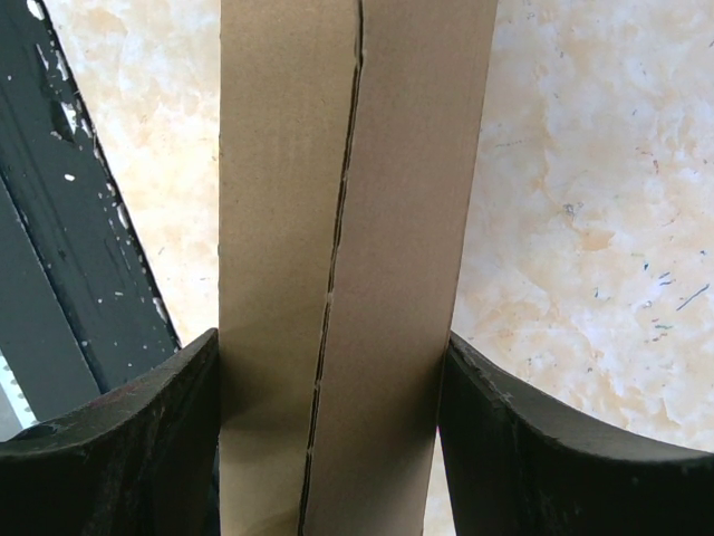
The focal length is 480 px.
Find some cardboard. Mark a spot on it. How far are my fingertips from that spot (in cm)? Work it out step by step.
Where the fingertips would meet: at (333, 338), depth ≈ 14.9 cm
Cardboard: at (354, 77), depth ≈ 9.7 cm
Forward = object depth - fingertip depth = 9.7 - 14.9 = -5.2 cm
Right of the fingertips ≈ 0.6 cm
Down from the fingertips ≈ -5.9 cm
Straight-line distance = sqrt(forward^2 + right^2 + down^2) = sqrt((-5.2)^2 + 0.6^2 + (-5.9)^2) = 7.9 cm
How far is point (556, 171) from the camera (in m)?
0.290
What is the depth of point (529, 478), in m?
0.074
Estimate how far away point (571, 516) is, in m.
0.061
